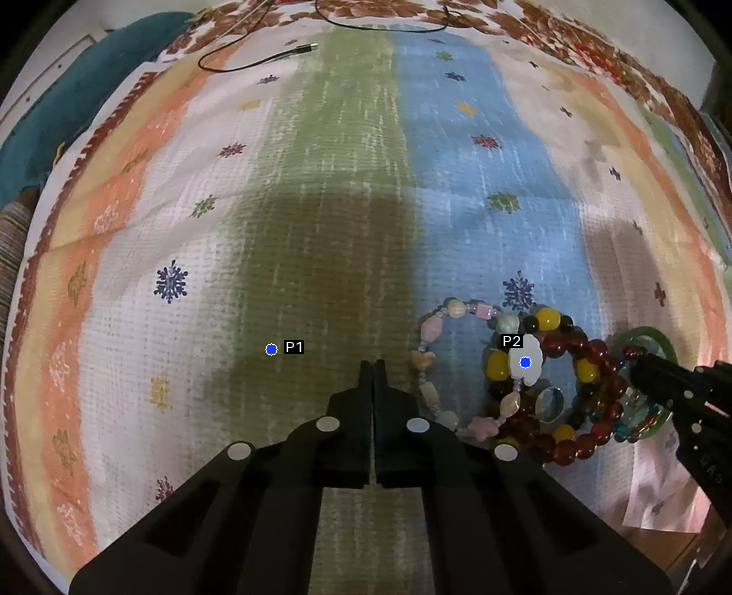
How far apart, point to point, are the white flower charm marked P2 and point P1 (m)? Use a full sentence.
distance from the white flower charm marked P2 to point P1 is roughly 0.115 metres

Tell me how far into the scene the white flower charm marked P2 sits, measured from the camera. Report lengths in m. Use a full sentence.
The photo places the white flower charm marked P2 at a depth of 0.112 metres.

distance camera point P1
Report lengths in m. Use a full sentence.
The photo places point P1 at a depth of 0.120 metres.

